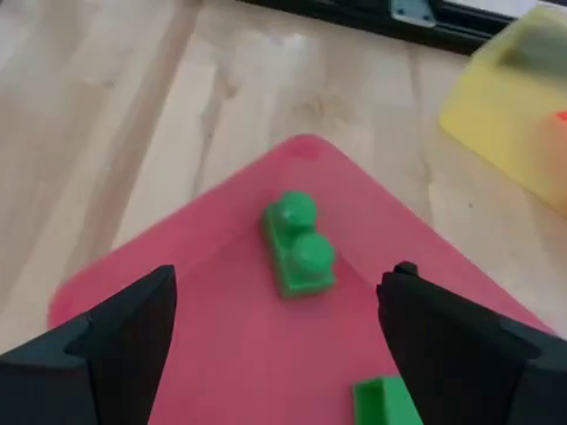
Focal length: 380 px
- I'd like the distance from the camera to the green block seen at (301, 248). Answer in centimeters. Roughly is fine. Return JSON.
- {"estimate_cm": 23}
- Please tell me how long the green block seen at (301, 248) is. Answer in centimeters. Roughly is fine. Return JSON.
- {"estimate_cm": 7}
